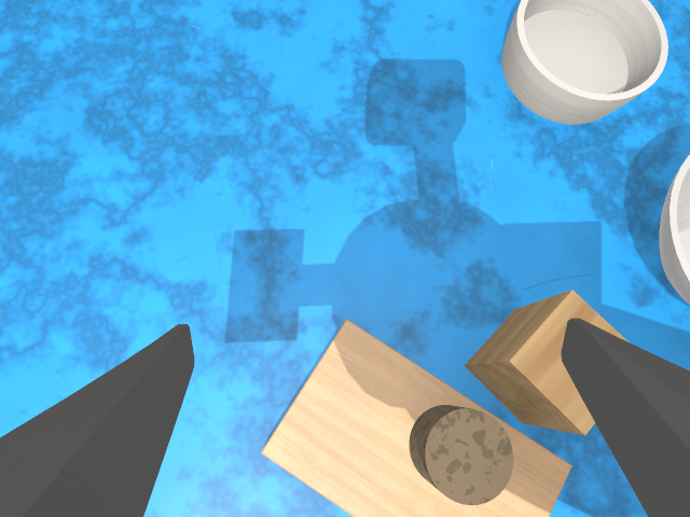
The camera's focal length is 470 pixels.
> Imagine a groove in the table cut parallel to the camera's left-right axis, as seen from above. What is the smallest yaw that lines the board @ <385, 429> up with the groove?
Around 33°
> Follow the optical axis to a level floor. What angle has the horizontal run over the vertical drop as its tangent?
Around 15°
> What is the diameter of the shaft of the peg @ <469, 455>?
Around 0.031 m
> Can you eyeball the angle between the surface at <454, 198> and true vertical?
Around 90°
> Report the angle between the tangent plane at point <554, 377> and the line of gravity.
Around 90°
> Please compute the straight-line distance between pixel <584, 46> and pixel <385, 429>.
Around 0.224 m
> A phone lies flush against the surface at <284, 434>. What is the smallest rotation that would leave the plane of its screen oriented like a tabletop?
Around 0°
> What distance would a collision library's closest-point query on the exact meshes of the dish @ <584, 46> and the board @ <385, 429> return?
Around 0.144 m
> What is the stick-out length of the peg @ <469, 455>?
Around 0.027 m
